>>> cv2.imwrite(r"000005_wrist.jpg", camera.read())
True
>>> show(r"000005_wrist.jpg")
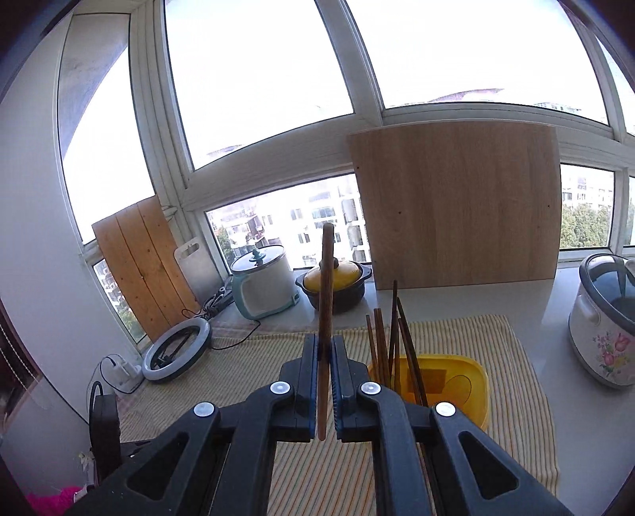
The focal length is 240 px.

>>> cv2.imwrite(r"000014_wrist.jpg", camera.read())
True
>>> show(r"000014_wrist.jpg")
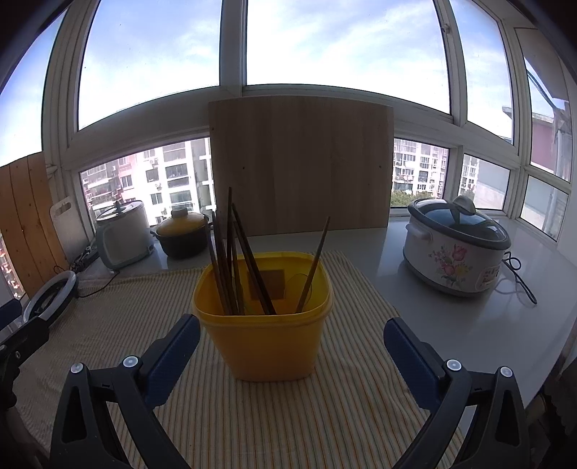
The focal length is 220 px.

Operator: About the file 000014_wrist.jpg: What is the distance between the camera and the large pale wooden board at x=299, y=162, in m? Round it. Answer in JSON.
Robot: {"value_m": 0.59}
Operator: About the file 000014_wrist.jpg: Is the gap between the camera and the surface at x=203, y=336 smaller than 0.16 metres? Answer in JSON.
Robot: {"value": false}
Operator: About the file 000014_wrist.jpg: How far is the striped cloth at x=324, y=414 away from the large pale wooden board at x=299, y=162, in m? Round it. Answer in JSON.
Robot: {"value_m": 0.58}
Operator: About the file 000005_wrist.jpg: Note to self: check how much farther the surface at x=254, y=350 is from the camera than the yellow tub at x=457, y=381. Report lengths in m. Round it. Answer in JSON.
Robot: {"value_m": 0.31}
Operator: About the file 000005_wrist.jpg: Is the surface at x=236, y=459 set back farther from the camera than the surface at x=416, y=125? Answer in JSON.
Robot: {"value": false}
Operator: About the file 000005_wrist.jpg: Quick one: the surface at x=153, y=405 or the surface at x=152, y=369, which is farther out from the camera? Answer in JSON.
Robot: {"value": "surface at x=152, y=369"}
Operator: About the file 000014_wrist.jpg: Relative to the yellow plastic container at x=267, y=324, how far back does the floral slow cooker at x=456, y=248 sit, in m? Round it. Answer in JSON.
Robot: {"value_m": 0.15}
